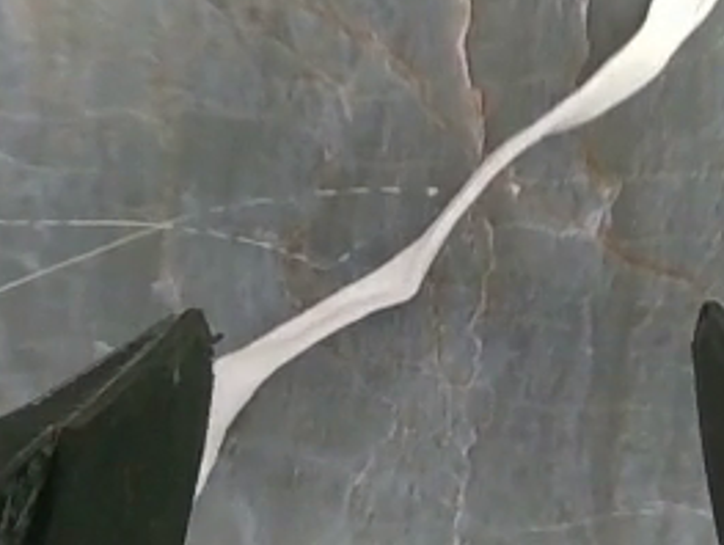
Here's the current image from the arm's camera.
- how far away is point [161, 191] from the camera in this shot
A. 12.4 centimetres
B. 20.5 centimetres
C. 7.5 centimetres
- B. 20.5 centimetres
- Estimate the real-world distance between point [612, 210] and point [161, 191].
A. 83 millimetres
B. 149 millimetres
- A. 83 millimetres
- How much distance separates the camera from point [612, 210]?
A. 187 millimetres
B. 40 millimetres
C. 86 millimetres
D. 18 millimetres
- A. 187 millimetres
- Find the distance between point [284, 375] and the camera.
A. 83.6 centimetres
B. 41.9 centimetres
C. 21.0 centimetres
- C. 21.0 centimetres
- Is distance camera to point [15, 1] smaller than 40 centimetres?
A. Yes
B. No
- A. Yes
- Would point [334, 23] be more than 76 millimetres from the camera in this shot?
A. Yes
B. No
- A. Yes
